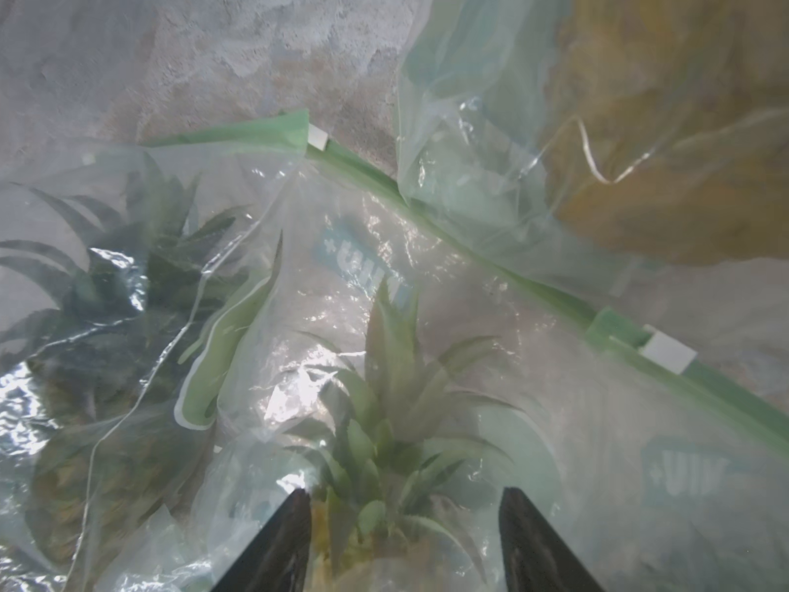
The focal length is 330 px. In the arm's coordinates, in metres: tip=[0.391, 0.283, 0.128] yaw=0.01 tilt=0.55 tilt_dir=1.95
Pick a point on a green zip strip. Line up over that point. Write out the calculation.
Green zip strip: pixel (762, 422)
Going straight down, the gripper lands at: (445, 414)
Error right in the picture: about 0.157 m
Error up in the picture: about 0.005 m (measured in the arm's xy plane; from this camera angle, the point appears below the landing spot)
Picture right, in the arm's axes = (cos(yaw), sin(yaw)) = (cos(0.01), sin(0.01)) = (1.000, 0.010)
Picture up, in the arm's axes = (-sin(yaw), cos(yaw)) = (-0.010, 1.000)
Move = error right * picture right + error up * picture up = 0.157 * (1.000, 0.010) + 0.005 * (-0.010, 1.000) = (0.157, 0.007) m
Target = tip + move = (0.391, 0.283) + (0.157, 0.007) = (0.548, 0.290) m
Distance to move = sqrt(0.157^2 + 0.007^2) = 0.157 m
Lined up before the move (within 0.02 m)? 0.157 >= 0.02, so no
